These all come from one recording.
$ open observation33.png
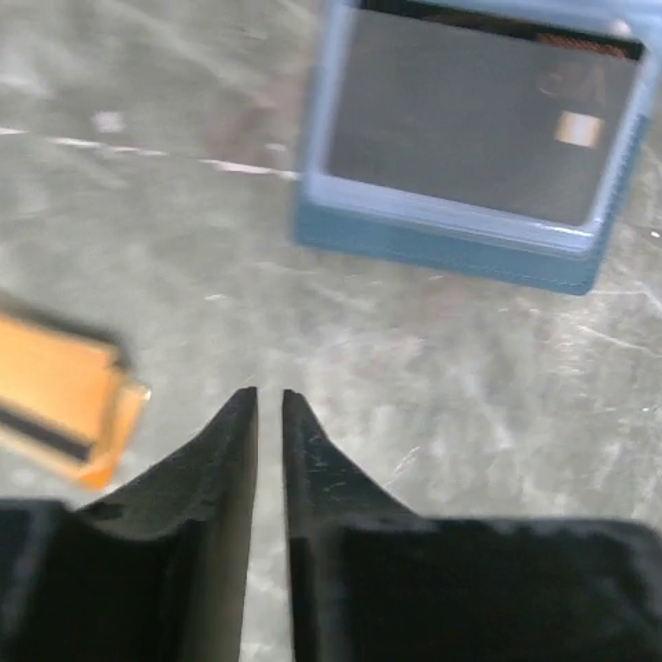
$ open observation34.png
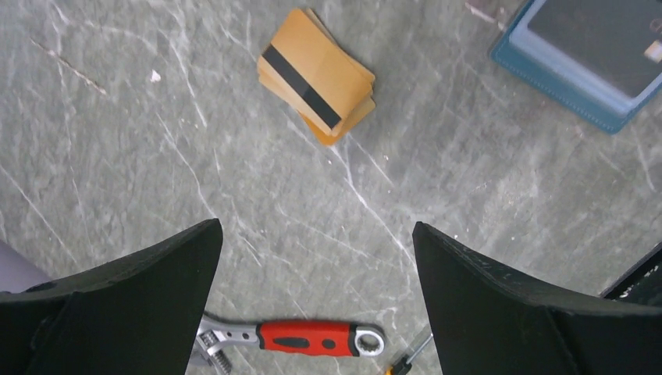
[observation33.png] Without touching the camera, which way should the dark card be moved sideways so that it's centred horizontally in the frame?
Left.
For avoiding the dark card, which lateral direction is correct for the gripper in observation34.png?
Left.
